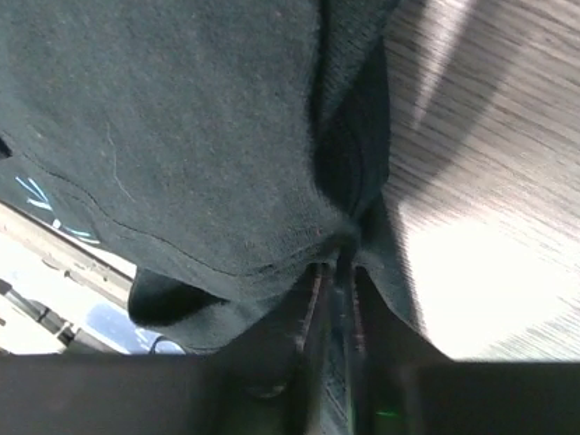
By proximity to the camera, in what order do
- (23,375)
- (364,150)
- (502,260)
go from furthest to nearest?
(502,260) > (364,150) > (23,375)

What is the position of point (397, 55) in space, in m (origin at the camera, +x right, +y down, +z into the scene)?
(0.021, -0.031, 0.104)

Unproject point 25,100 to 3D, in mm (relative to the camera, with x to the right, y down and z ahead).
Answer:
(-76, -34, 165)

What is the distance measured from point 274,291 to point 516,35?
10.3 cm

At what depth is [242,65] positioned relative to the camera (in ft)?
0.338

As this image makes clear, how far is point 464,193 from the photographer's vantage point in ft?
0.416

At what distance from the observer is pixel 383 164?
126 mm

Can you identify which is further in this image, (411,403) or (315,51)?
(315,51)

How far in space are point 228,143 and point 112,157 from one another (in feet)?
0.174

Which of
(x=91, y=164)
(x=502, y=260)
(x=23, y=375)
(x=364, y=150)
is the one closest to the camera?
(x=23, y=375)

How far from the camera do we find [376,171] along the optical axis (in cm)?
12.5

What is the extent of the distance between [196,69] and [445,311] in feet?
0.389

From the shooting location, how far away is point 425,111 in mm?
112

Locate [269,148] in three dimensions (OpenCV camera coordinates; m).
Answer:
(-0.004, -0.014, 0.116)

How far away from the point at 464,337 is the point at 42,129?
0.156 metres

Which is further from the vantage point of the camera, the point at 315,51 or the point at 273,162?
the point at 273,162

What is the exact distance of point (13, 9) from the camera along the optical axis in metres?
0.131

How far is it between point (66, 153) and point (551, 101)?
14.8cm

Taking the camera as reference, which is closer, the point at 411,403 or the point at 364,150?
the point at 411,403

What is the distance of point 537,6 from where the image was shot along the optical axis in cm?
8.0

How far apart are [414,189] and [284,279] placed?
45 millimetres

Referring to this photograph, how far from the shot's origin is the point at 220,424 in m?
0.046

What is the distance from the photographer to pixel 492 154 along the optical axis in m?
0.111
